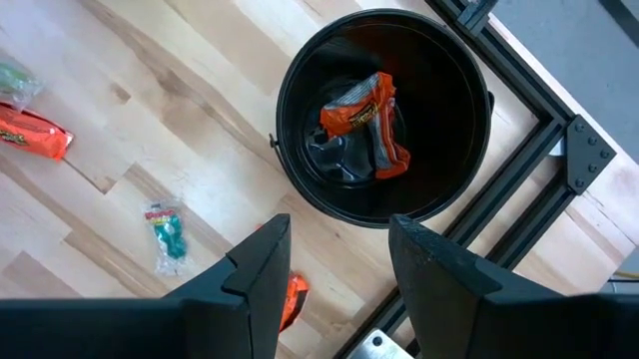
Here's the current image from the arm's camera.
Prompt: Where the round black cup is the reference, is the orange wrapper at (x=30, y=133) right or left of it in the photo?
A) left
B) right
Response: A) left

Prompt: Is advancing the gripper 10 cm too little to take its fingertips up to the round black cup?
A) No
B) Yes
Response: B) Yes

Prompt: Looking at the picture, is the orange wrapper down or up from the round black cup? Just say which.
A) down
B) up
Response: A) down

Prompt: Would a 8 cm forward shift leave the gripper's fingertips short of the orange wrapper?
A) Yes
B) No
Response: A) Yes

